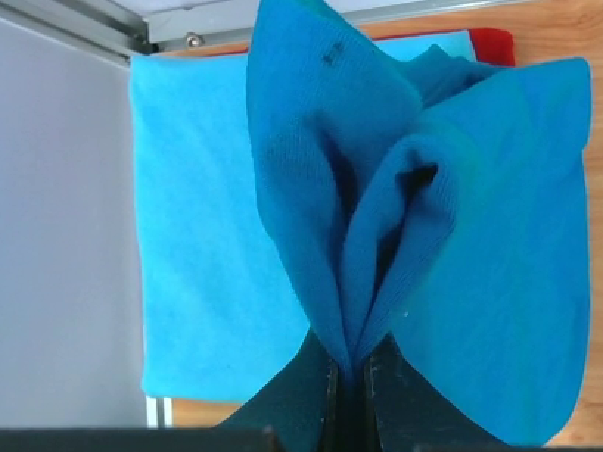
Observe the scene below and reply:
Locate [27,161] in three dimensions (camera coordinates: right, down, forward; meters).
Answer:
(-0.176, -0.041, 0.390)

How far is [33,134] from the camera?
0.394 meters

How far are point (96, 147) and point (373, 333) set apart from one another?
0.380 metres

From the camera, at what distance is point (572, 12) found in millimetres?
316

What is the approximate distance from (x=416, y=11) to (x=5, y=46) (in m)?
0.255

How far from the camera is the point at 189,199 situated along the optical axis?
0.364m

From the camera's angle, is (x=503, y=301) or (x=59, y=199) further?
(x=59, y=199)

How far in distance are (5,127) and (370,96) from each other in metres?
0.310

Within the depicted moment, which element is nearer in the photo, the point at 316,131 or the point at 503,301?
the point at 316,131

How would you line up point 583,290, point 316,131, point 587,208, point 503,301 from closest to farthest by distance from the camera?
point 316,131, point 503,301, point 583,290, point 587,208

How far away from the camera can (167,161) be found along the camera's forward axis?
14.50 inches

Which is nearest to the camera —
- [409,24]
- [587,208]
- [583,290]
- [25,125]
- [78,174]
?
[583,290]

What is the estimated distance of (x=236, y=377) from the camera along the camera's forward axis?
353 mm

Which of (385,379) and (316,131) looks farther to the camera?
(316,131)

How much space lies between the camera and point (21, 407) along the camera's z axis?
1.240 feet

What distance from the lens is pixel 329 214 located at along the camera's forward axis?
0.123 metres

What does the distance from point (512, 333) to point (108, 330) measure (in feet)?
1.023

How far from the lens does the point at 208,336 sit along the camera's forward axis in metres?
0.360

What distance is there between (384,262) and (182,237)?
261mm

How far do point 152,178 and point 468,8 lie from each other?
220mm

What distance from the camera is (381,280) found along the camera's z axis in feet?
0.392

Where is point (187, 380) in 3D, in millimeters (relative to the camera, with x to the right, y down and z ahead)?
(-71, 97, 366)

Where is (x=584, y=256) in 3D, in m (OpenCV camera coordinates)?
(0.146, 0.016, 0.284)
